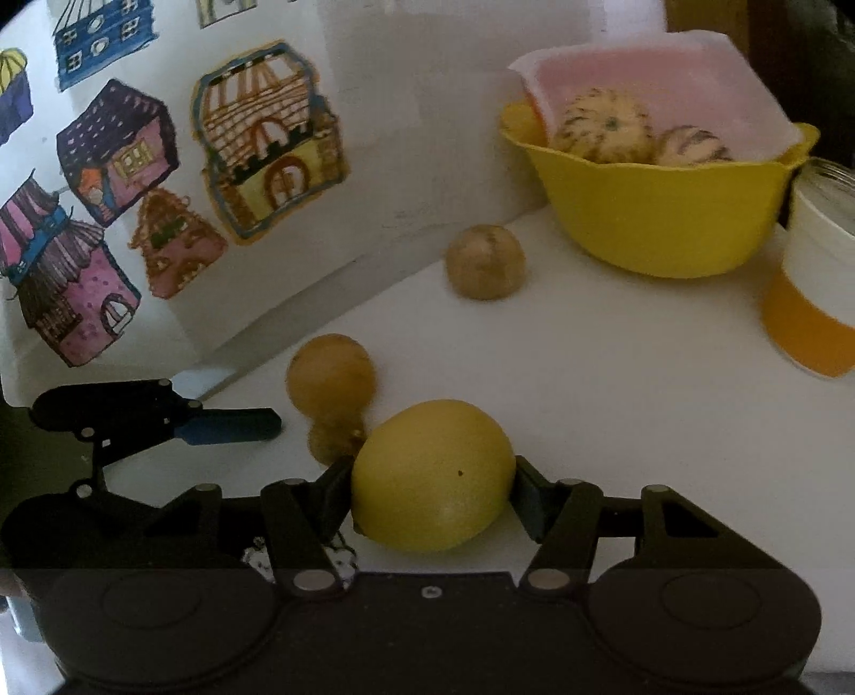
Judging by the image, how wide do you think the large yellow lemon at column 434, row 471 is? Round it. Say it as you would aloud.
two inches
What is the true 3D distance from the small brown fruit at column 485, row 261 to the large yellow lemon at column 434, row 471? Round it. Say it as you would aloud.
six inches
Is the small brown fruit at column 485, row 261 more than 5 inches in width?
no
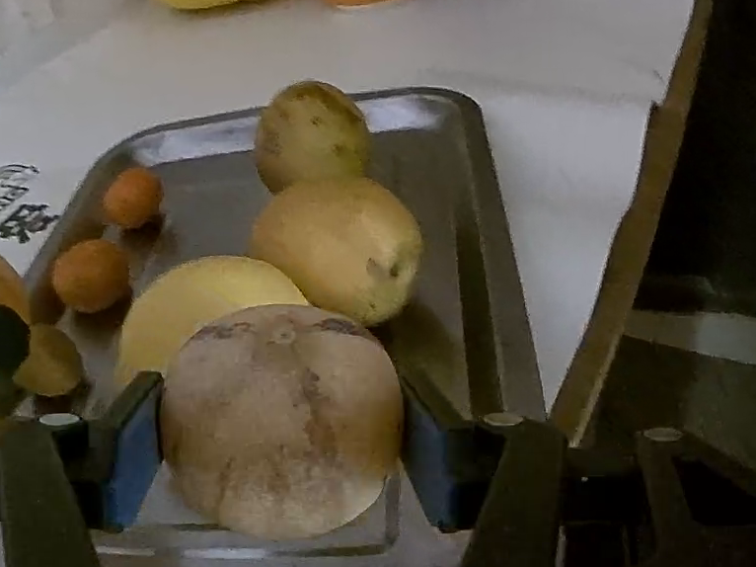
What is the true 3D distance from the large yellow fruit at column 341, row 237 to the brown round fruit at column 89, row 278? Round it. Say it as you would aloud.
five inches
Is the brown round fruit at column 89, row 278 more than 2 inches in width?
no
